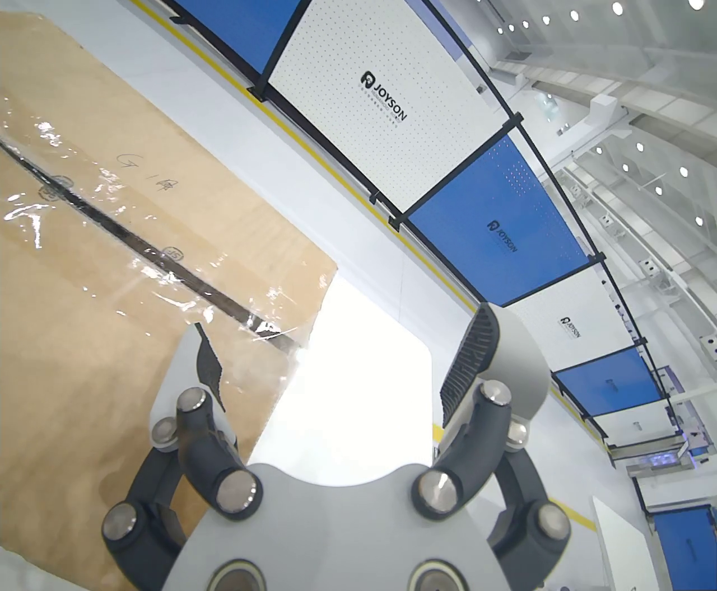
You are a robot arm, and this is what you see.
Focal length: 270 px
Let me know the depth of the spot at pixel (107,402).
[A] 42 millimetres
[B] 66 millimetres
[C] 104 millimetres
C
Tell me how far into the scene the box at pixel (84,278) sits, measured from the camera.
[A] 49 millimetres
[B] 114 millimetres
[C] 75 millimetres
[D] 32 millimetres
B
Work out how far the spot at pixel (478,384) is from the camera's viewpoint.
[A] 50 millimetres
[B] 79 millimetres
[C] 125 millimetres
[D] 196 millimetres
B
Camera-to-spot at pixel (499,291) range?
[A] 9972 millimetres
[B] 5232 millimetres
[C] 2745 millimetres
C
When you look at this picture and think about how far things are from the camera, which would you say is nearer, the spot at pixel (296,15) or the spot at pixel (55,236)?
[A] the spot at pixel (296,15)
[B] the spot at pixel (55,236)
B
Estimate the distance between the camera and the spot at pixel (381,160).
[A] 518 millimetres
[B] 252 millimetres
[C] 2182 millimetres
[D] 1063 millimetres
C
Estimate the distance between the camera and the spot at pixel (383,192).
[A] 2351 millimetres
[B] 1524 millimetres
A
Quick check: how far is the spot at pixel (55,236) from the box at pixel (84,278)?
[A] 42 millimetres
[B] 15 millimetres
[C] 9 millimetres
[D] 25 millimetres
D
